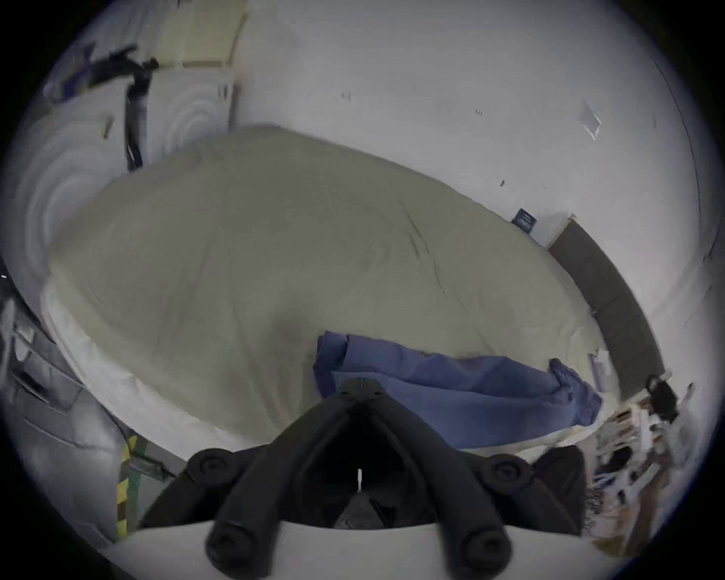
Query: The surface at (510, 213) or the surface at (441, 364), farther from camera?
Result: the surface at (510, 213)
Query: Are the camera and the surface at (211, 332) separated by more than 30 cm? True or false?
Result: false
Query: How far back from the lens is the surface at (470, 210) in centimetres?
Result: 83.1 cm
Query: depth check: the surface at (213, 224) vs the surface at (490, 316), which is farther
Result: the surface at (490, 316)
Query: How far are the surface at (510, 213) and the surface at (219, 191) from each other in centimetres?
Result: 147.7 cm
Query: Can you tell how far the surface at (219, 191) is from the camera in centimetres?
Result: 34.7 cm
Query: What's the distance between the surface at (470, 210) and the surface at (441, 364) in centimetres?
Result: 82.4 cm
